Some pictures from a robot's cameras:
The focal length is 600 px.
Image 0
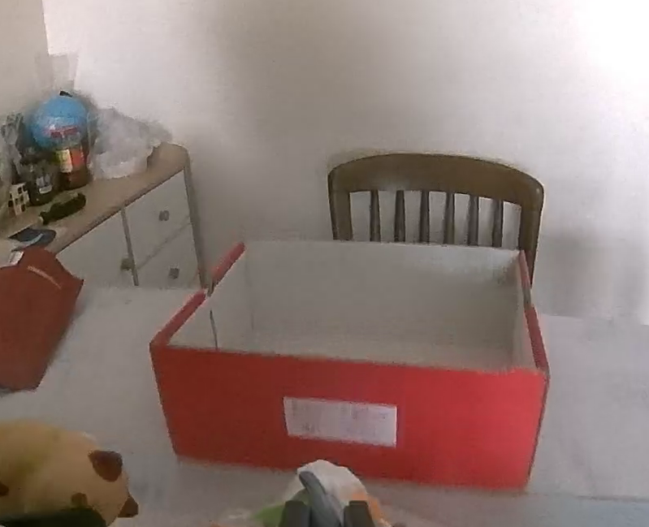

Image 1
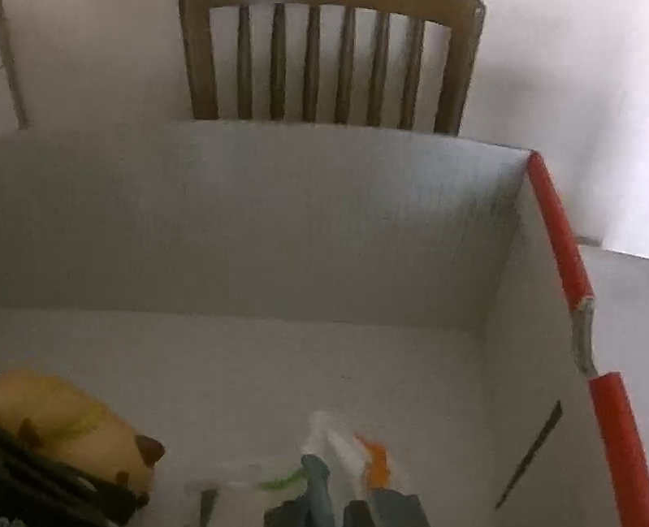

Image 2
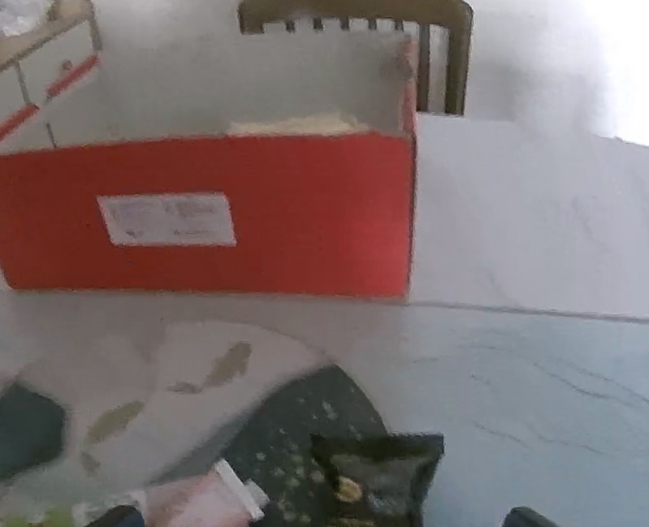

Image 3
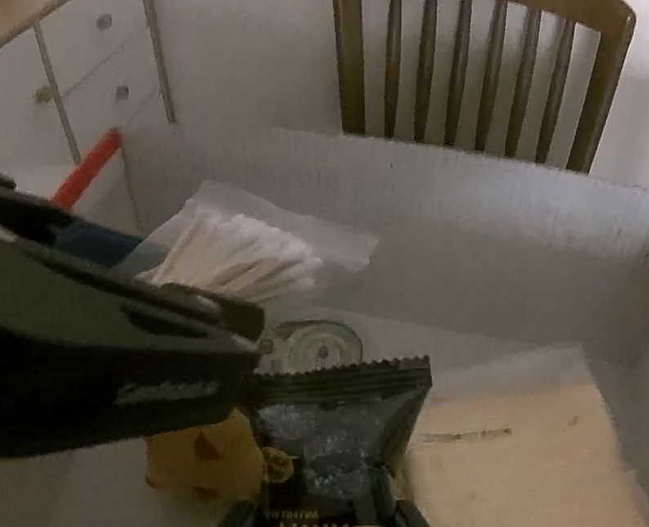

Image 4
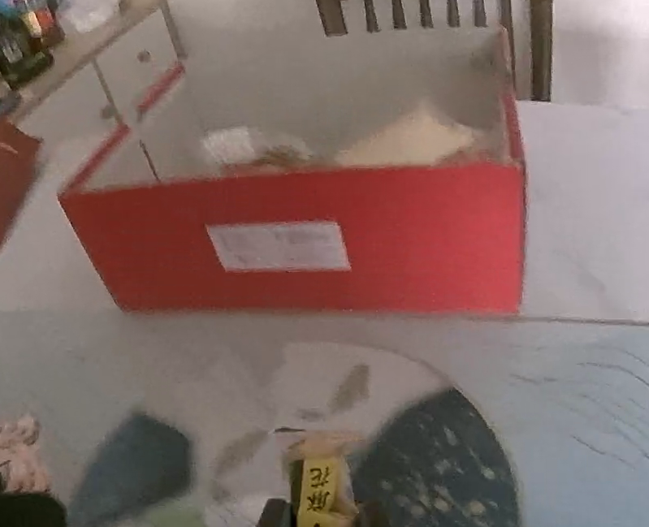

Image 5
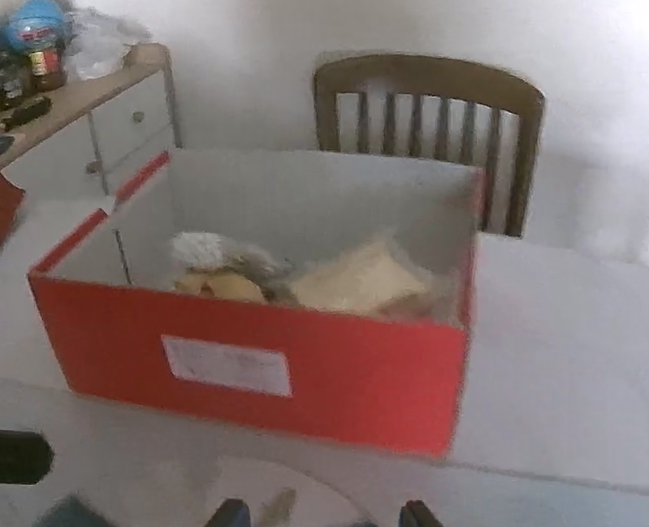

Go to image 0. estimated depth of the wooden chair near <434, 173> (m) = 1.3
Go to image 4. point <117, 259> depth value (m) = 0.4
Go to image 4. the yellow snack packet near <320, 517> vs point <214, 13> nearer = yellow snack packet near <320, 517>
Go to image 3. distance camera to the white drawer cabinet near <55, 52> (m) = 0.8
